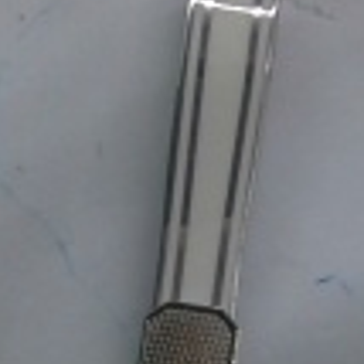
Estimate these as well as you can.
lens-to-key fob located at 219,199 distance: 5.1in
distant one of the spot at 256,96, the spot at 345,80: the spot at 345,80
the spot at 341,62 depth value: 6.3in
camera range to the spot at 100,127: 6.0in
